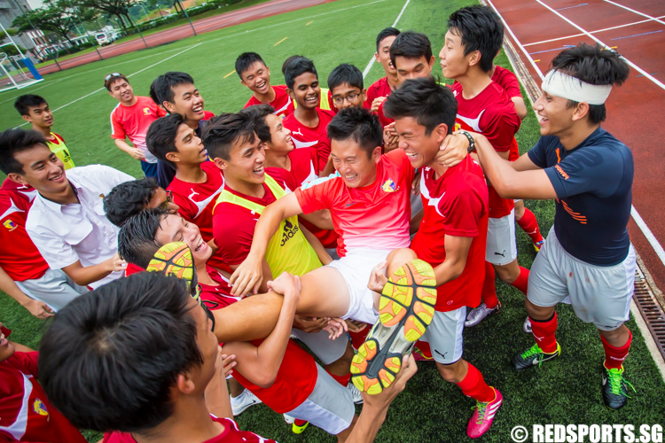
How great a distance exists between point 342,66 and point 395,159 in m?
1.66

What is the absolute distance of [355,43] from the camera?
1323 centimetres

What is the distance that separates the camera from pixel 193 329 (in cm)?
121

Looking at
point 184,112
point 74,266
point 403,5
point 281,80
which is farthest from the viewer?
point 403,5

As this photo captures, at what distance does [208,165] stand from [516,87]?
3063mm

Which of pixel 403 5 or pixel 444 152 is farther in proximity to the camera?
pixel 403 5

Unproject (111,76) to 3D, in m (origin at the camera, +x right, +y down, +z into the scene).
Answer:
(-3.71, -2.43, 5.90)

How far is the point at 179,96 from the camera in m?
4.50

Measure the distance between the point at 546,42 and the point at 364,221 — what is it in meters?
10.9

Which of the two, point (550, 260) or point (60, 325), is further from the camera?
point (550, 260)

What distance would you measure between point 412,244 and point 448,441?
4.71 feet

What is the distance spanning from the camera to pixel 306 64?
3.90 m

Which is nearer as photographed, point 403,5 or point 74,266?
point 74,266

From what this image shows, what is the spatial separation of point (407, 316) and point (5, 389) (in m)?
2.15

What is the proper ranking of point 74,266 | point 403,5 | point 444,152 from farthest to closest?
point 403,5
point 74,266
point 444,152

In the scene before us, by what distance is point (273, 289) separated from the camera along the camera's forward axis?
1.87 metres

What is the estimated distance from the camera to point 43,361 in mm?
1035

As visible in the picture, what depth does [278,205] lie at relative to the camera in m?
2.52

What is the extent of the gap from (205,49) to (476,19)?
21.1 meters

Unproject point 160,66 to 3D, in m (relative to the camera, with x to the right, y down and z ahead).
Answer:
(-9.34, -8.43, 19.06)

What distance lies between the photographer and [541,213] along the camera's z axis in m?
4.28

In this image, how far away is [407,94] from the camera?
210cm

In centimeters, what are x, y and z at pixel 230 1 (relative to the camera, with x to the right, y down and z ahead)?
(-1062, -2305, 3681)
